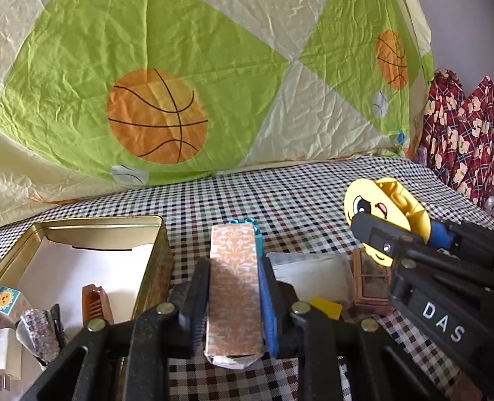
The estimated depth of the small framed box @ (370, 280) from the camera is 0.18 m.
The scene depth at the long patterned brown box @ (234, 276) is 0.11 m.
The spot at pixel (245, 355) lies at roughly 0.08 m from the camera.
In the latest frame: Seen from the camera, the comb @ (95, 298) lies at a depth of 0.16 m.
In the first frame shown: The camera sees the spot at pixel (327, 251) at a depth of 0.24 m.
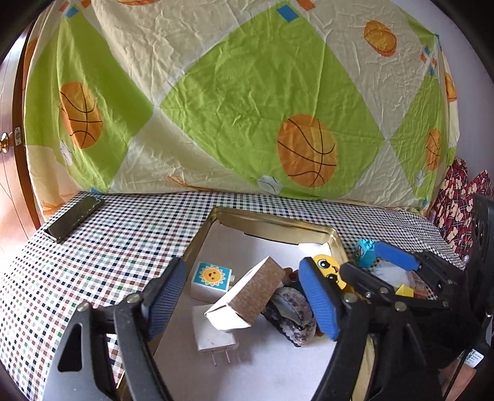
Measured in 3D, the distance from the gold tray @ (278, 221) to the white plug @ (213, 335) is 0.19 m.
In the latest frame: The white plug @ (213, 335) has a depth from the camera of 0.14 m.
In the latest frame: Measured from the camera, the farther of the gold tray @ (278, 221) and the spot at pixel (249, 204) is the spot at pixel (249, 204).
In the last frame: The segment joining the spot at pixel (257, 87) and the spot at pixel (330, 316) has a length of 0.35 m.
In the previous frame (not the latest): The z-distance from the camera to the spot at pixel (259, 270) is 0.11 m.
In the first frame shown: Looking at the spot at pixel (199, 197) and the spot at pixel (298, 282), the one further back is the spot at pixel (199, 197).
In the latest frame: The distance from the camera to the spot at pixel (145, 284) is 0.20 m.
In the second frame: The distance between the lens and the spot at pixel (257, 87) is 0.29 m.
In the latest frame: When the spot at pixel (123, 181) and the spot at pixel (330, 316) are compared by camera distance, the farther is the spot at pixel (123, 181).
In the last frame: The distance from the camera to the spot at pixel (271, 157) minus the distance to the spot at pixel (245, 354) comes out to 0.23 m.
